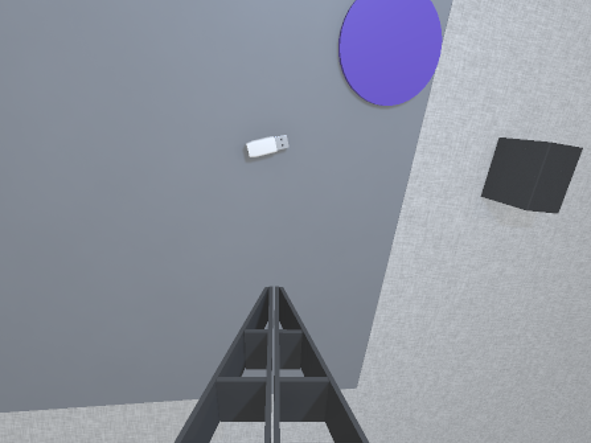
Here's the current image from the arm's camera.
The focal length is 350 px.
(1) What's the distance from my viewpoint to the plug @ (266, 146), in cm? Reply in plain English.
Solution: Roughly 30.9 cm.
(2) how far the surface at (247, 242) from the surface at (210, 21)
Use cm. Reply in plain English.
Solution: Roughly 19.4 cm.
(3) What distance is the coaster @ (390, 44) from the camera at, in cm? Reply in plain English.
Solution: 31.7 cm, roughly.
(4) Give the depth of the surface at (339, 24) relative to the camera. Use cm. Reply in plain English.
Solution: Around 30.3 cm.
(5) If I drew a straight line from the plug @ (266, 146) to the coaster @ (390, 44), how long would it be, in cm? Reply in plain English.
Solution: 14.6 cm
